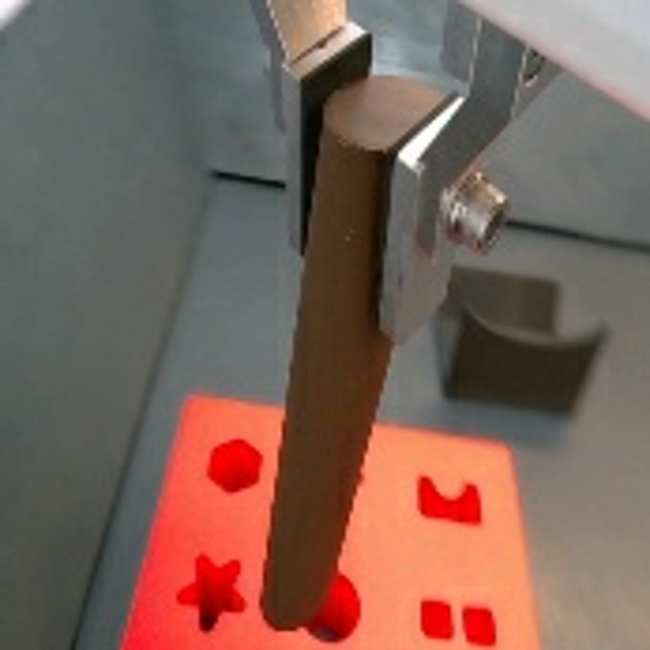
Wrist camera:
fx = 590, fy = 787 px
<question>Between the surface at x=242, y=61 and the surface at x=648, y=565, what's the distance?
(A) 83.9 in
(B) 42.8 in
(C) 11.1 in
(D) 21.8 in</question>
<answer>D</answer>
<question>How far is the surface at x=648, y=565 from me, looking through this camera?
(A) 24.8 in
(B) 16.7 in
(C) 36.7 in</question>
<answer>B</answer>
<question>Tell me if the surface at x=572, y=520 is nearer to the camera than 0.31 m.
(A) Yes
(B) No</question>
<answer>B</answer>
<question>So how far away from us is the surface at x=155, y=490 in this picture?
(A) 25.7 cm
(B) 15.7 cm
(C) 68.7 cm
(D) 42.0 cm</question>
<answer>D</answer>
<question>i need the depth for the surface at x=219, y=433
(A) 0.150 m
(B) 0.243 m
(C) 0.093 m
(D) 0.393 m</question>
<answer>D</answer>
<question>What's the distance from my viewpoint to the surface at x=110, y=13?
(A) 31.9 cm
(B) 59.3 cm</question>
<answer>B</answer>
